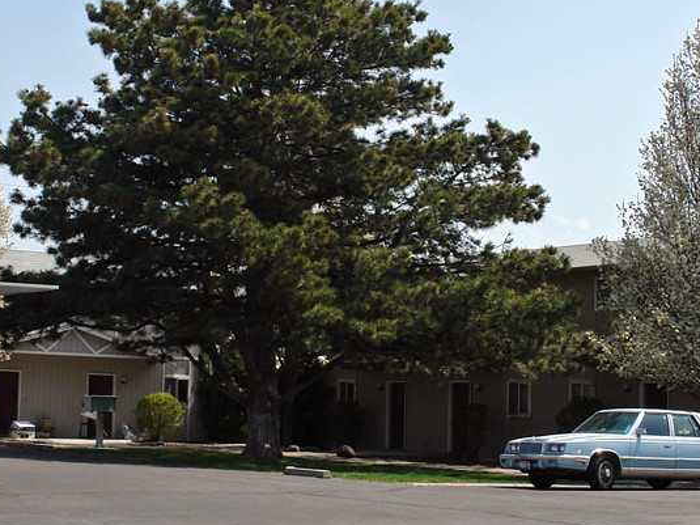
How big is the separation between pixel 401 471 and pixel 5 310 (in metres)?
9.65

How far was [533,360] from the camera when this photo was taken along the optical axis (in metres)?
28.3

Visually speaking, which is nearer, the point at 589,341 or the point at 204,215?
the point at 204,215

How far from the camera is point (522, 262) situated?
29616 millimetres

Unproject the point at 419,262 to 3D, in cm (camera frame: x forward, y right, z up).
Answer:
(2997, 160, 0)

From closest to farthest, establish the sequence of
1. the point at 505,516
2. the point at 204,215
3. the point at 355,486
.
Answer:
the point at 505,516 → the point at 355,486 → the point at 204,215

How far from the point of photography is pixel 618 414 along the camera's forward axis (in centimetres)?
2193

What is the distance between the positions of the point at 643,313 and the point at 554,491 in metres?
9.81

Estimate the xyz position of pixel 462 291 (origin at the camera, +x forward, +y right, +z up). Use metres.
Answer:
(27.44, 2.38, -0.61)

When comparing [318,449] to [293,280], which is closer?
[293,280]

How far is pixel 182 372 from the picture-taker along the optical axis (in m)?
45.5

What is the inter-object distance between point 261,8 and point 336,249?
5452 mm

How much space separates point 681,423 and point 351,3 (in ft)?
41.9

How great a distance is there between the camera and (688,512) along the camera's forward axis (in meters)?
16.6

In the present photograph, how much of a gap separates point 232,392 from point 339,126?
264 inches

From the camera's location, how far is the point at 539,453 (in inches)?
832

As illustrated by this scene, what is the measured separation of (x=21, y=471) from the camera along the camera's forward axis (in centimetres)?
2138

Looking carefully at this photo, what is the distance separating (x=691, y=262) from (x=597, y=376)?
5.74 metres

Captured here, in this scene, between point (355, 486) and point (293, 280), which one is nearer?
point (355, 486)

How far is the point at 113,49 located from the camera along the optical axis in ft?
96.7

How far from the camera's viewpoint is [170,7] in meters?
29.2

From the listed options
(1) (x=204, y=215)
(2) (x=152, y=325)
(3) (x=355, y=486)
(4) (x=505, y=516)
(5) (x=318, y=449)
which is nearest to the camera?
(4) (x=505, y=516)

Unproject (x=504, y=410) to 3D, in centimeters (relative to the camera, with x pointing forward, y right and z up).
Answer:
(3497, 418, -399)
